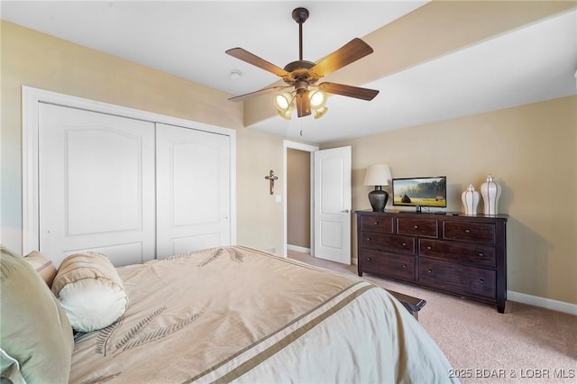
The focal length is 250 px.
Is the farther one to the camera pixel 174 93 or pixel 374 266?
pixel 374 266

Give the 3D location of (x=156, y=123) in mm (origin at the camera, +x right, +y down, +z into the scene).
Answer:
(-1476, -761, 2752)

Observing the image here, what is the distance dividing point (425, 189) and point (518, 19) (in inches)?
82.5

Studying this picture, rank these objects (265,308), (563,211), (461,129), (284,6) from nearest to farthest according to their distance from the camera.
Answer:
(265,308), (284,6), (563,211), (461,129)

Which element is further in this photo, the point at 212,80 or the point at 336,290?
the point at 212,80

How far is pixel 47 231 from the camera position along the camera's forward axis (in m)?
2.14

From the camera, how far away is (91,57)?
2.33 m

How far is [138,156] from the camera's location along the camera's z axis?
8.64 feet

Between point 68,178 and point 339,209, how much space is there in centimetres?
355

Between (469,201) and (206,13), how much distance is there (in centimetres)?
323

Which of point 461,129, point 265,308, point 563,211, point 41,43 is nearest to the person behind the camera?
point 265,308

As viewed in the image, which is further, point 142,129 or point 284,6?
point 142,129

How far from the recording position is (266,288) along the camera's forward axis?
4.43 ft

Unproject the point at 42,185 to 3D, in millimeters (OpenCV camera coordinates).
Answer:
(-2111, -58, 2115)

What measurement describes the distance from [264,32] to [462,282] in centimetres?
321

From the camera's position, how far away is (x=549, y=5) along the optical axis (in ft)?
4.57

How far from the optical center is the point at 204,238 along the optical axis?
125 inches

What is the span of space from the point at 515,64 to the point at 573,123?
1359 millimetres

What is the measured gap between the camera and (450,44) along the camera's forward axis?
5.61 ft

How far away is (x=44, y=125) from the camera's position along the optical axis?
2129mm

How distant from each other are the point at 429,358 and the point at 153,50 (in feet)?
10.4

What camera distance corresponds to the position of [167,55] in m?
2.43

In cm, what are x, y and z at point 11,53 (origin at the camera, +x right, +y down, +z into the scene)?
(-223, -111, 198)
